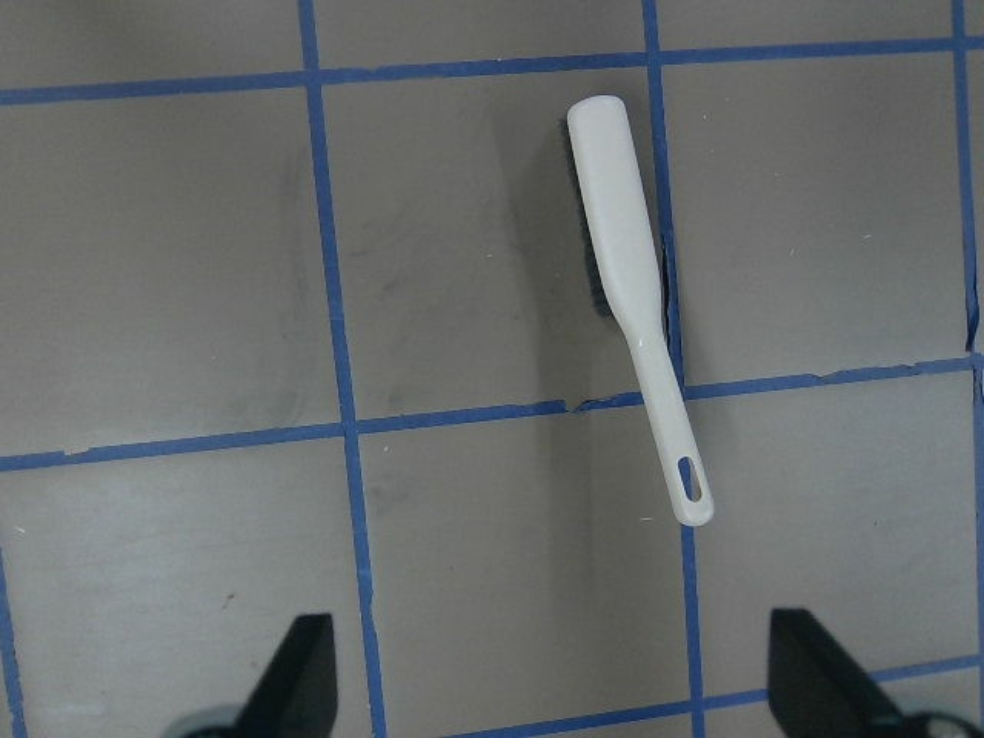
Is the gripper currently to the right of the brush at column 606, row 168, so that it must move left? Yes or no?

No.

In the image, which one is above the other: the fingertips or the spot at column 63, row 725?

The fingertips.

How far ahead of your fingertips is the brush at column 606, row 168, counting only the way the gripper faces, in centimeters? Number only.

30.4

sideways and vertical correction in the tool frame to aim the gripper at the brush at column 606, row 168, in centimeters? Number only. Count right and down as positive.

5.7, -15.8

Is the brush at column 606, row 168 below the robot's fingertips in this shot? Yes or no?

No.

